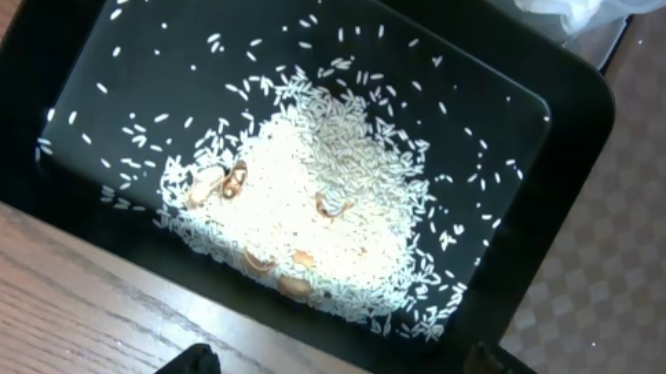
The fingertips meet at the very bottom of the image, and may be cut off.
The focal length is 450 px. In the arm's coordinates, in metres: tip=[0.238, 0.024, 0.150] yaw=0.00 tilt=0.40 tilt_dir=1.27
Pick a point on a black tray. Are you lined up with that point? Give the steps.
Black tray: at (545, 129)
Spot straight below the gripper: (302, 249)
Offset right in the picture ≈ 0.141 m
Offset up in the picture ≈ 0.069 m
Picture right, in the arm's axes = (cos(yaw), sin(yaw)) = (cos(0.00), sin(0.00)) = (1.000, 0.000)
Picture up, in the arm's axes = (-sin(yaw), cos(yaw)) = (0.000, 1.000)
Move = offset right × picture right + offset up × picture up = 0.141 × (1.000, 0.000) + 0.069 × (0.000, 1.000) = (0.141, 0.069) m
New position = tip + move = (0.238, 0.024) + (0.141, 0.069) = (0.379, 0.093) m
Length of the move = √(0.141² + 0.069²) = 0.157 m
Lined up (within 0.02 m)? 0.157 ≥ 0.02, so no
